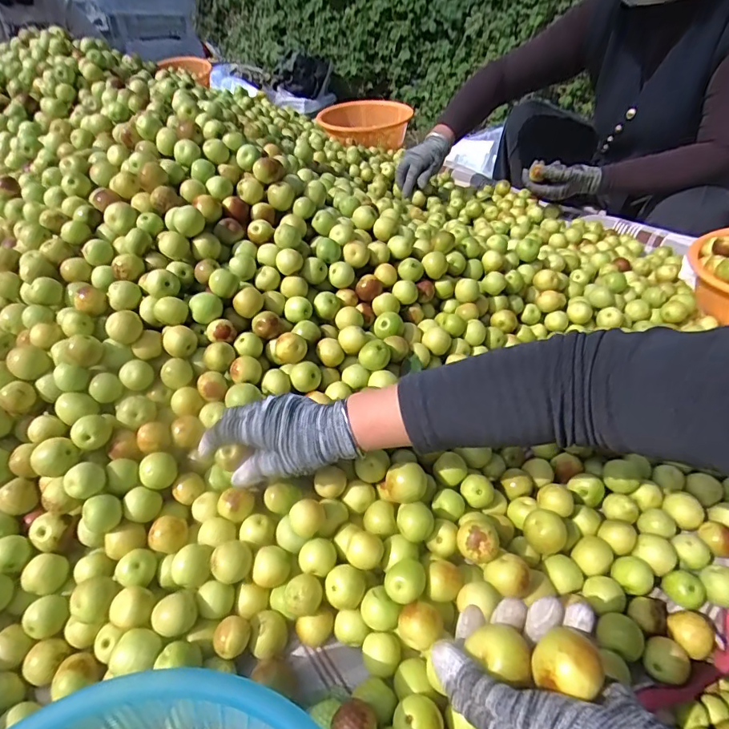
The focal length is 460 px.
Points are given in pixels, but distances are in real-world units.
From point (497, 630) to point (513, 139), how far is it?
1.227 m

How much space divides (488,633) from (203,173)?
0.581 metres

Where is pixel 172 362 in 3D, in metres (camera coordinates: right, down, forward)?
(-0.203, -0.002, 0.483)

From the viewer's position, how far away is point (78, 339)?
0.453m

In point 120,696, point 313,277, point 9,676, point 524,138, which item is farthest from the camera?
point 524,138

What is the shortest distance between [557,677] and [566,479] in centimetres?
28.9

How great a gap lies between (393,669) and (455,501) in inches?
5.83

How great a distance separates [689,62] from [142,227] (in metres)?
1.020

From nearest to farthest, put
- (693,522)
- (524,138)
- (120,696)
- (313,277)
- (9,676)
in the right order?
(120,696) → (9,676) → (693,522) → (313,277) → (524,138)

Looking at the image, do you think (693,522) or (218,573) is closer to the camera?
(218,573)

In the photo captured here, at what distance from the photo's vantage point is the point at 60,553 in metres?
0.413

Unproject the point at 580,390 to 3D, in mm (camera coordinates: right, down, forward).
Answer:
(148, 18, 312)

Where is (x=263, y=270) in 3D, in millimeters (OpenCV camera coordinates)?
(-121, -113, 549)

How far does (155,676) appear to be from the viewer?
270 mm

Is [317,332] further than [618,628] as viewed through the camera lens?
Yes

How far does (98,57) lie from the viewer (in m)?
0.877

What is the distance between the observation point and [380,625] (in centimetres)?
37.1

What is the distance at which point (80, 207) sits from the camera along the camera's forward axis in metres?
0.570

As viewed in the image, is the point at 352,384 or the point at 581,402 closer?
the point at 581,402

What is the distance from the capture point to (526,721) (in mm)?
213

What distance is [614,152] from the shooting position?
101.0cm

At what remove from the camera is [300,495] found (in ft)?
1.408

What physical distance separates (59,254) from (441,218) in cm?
64.4
